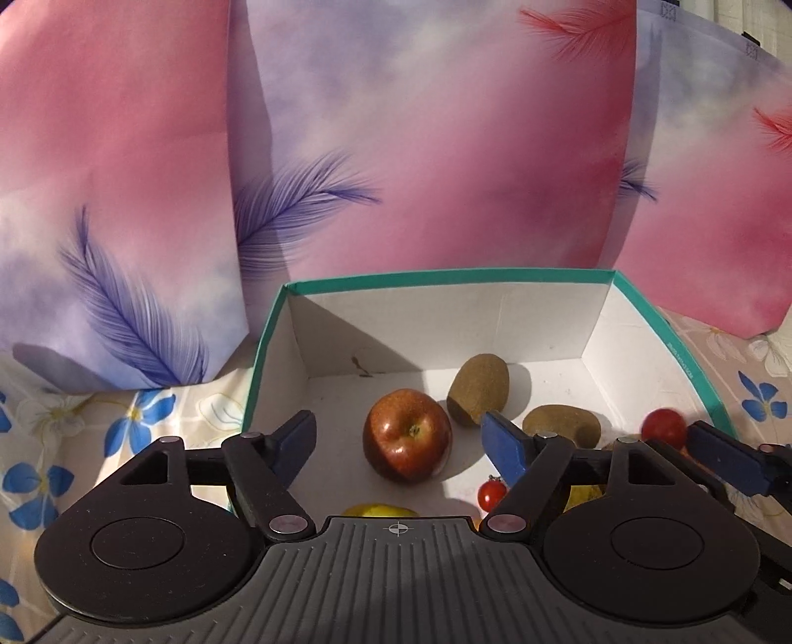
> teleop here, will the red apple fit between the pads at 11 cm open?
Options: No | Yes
Yes
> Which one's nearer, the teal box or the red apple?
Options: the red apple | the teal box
the red apple
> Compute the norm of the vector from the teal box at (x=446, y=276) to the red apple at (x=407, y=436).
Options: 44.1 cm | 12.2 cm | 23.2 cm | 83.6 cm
12.2 cm
